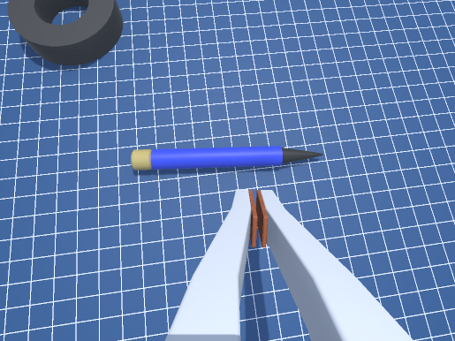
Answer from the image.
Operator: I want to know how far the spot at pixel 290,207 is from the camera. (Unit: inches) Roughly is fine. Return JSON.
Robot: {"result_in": 7}
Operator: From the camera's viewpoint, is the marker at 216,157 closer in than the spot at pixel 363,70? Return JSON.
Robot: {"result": true}
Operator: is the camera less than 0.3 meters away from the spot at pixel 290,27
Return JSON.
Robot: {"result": true}
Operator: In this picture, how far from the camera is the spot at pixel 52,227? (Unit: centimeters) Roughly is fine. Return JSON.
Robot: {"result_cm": 16}
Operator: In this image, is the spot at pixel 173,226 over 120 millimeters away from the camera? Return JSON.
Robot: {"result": true}
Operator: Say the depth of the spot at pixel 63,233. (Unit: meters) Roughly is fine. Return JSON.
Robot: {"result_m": 0.16}
